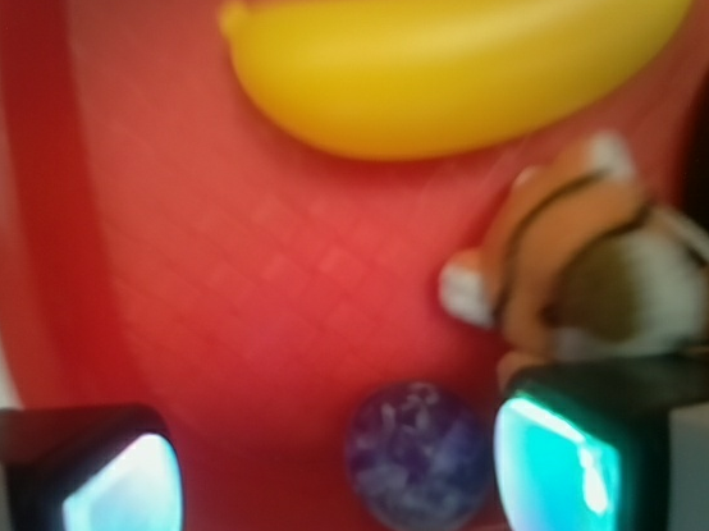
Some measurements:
- What distance is the yellow banana at x=449, y=59 from the camera at?
- 0.072 m
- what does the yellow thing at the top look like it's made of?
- It looks like smooth, slightly shiny plastic.
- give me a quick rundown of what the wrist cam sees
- A red surface with a faint diamond texture holds a yellow toy banana, an orange, white and black toy that looks like an animal or fish, and a dark blue-purple marbled ball. Two dark gripper fingers with glowing, bluish pads come in at the bottom corners. Nothing appears to be held between them.
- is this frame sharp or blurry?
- Blurry, soft focus throughout.
